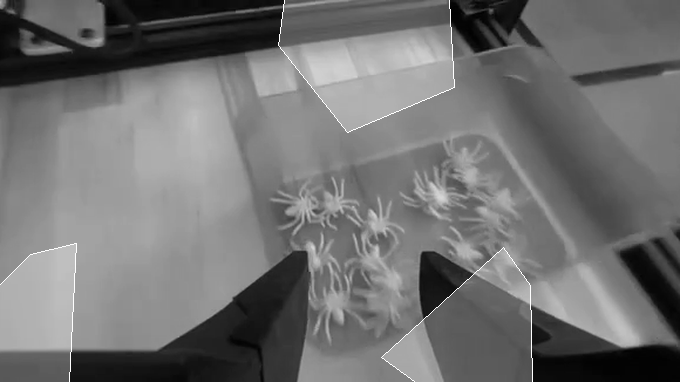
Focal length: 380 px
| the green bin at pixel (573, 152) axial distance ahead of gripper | 11.7 cm |
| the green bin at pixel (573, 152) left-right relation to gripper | right |
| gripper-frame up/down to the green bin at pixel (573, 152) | up 1.0 cm |
